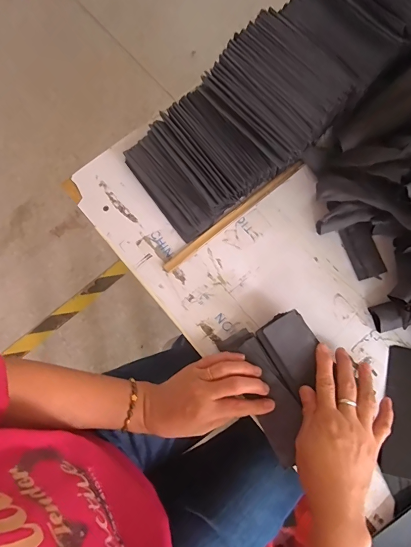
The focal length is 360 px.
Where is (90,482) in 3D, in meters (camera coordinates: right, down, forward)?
(-0.105, 0.193, 0.327)

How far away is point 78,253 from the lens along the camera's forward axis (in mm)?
1302

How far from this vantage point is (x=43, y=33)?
170.3 cm

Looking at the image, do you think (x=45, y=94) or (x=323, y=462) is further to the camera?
(x=45, y=94)

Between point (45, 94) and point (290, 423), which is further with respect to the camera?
point (45, 94)

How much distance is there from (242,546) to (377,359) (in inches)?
11.52

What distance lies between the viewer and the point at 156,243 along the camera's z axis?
0.486 m

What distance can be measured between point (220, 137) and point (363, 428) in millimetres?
387

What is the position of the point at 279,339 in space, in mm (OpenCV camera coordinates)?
(89, 79, 426)

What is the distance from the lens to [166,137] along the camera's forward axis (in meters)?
0.492

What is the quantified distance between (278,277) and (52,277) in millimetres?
1025

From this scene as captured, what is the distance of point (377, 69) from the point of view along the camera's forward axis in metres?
0.455

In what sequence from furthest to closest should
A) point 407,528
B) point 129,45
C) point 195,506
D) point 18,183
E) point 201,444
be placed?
point 129,45 → point 18,183 → point 201,444 → point 195,506 → point 407,528

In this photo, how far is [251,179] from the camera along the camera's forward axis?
1.515 feet

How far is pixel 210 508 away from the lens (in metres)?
0.471

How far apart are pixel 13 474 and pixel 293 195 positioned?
442 mm

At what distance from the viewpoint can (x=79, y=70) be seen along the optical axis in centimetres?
180.5

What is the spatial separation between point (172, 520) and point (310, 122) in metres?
0.546

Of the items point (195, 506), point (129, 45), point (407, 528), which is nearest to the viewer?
point (407, 528)

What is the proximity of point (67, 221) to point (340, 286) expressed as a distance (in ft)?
3.617

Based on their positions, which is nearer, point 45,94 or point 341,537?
point 341,537

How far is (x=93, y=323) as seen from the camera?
3.980 feet

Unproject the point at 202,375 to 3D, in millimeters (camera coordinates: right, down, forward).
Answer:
(-4, 121, 422)
